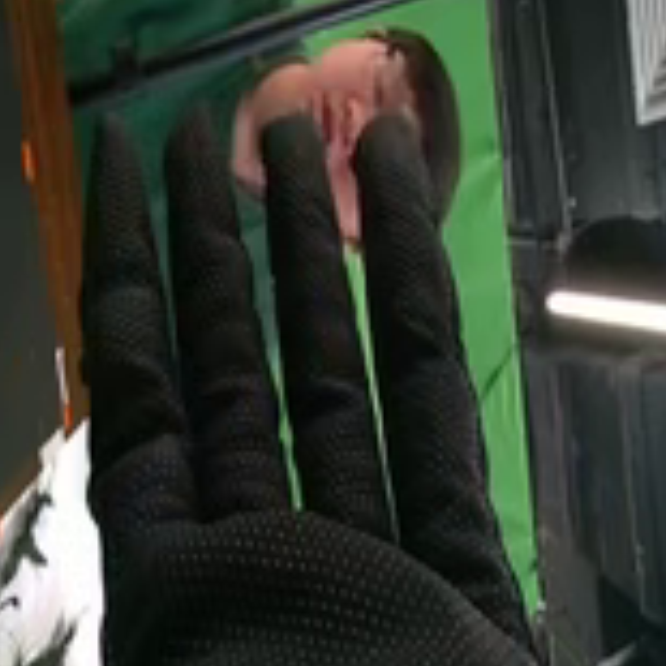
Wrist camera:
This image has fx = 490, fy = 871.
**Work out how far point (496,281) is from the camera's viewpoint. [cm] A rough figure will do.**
141

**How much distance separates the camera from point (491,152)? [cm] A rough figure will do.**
140

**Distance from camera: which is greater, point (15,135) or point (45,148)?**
point (45,148)

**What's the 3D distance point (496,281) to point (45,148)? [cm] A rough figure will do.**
125

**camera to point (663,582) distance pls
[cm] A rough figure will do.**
205

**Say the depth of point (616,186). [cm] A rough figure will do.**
208

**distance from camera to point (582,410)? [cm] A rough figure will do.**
232

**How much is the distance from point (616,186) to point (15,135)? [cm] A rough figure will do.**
227

